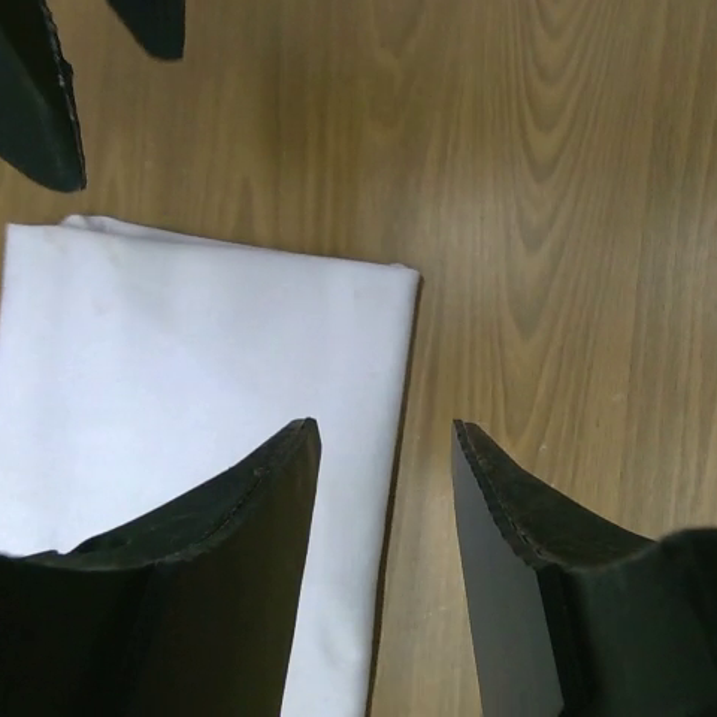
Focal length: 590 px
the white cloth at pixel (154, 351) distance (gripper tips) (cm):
15.7
